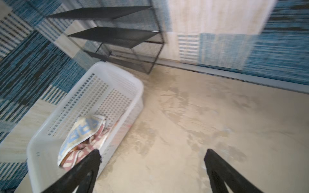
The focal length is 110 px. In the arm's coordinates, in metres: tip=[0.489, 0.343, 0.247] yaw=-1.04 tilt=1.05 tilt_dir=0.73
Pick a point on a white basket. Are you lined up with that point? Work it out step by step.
White basket: pixel (139, 87)
Where the gripper would land, going straight down: (180, 163)
Gap right in the picture: about -0.075 m
Gap up in the picture: about 0.163 m
Picture right, in the arm's axes = (cos(yaw), sin(yaw)) = (cos(-1.04), sin(-1.04)) = (0.506, -0.862)
Picture up, in the arm's axes = (-sin(yaw), cos(yaw)) = (0.862, 0.506)
Move = gap right * picture right + gap up * picture up = -0.075 * (0.506, -0.862) + 0.163 * (0.862, 0.506) = (0.103, 0.147) m
New position = tip + move = (0.489, 0.343) + (0.103, 0.147) = (0.592, 0.490) m
Length of the move = sqrt(0.103^2 + 0.147^2) = 0.179 m
Lined up (within 0.02 m)? 0.179 >= 0.02, so no
